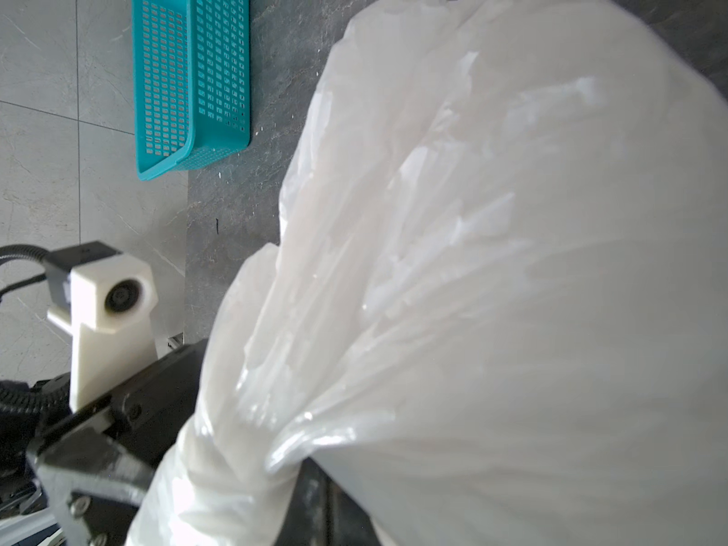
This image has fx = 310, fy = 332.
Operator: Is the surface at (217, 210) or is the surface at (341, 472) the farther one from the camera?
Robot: the surface at (217, 210)
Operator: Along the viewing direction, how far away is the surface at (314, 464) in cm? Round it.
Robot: around 8 cm
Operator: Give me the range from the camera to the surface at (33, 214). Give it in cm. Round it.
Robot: around 51 cm
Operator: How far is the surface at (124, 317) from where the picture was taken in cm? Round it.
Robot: around 14 cm
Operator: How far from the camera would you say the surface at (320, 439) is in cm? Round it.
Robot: around 8 cm
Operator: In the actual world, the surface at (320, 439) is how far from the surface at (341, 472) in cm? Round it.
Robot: around 1 cm
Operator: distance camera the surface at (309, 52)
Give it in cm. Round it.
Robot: around 38 cm
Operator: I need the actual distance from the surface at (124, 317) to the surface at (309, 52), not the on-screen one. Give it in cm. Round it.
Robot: around 37 cm
